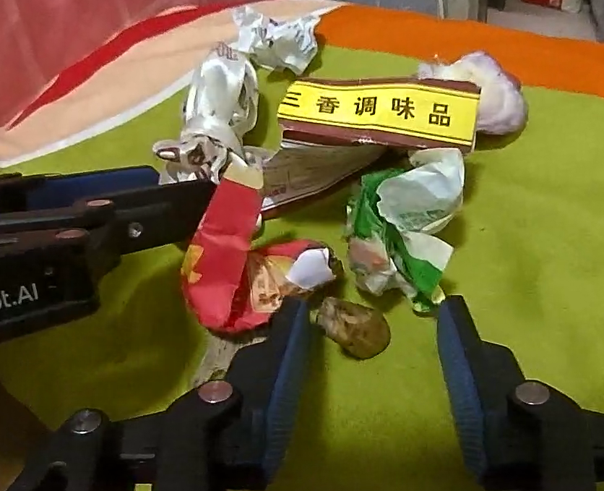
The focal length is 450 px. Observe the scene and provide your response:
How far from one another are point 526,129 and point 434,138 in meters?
0.07

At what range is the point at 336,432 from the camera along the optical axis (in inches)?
4.33

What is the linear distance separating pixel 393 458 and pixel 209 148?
12.0cm

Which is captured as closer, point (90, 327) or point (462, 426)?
point (462, 426)

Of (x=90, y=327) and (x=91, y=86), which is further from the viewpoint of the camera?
(x=91, y=86)

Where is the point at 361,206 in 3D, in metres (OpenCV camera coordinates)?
(0.017, -0.011, 0.128)

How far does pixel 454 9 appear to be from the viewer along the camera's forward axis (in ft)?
1.84

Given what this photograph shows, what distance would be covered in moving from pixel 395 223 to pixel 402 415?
0.173 ft

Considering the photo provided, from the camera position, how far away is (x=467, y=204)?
0.15 metres

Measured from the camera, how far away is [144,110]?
0.728ft

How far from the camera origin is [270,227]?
163mm

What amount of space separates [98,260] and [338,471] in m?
0.08

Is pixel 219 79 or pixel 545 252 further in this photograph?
pixel 219 79

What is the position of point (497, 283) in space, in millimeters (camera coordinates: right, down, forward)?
(58, 12, 125)

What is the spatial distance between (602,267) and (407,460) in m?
0.08

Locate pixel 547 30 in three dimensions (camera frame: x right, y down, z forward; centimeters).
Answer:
(72.7, -63.9, 107.2)

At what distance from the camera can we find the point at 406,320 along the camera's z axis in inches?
5.00

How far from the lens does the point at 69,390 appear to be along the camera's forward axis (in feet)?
0.42

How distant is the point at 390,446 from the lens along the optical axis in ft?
0.34

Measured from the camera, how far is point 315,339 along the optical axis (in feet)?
0.43

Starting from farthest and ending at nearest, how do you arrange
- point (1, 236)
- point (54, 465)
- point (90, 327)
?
1. point (90, 327)
2. point (1, 236)
3. point (54, 465)

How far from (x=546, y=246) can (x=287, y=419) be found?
95 mm

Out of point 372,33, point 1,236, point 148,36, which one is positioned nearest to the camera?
point 1,236
